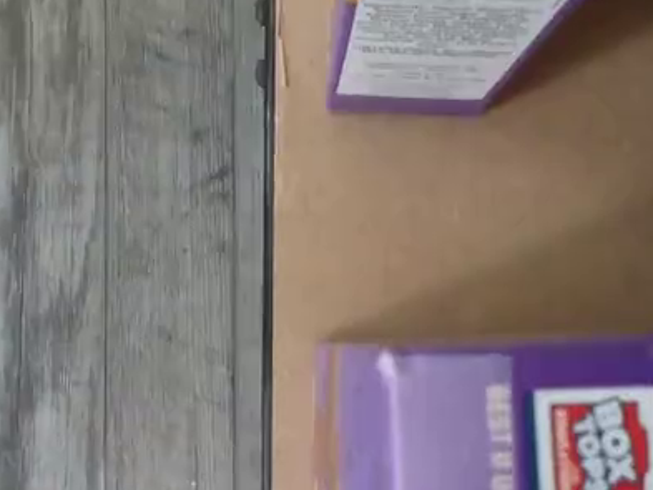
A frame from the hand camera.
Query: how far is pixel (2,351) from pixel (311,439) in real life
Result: 13.4 centimeters.
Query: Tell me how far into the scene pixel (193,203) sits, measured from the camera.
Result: 37.3 centimeters.
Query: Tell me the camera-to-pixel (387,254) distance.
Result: 30.5 centimeters.
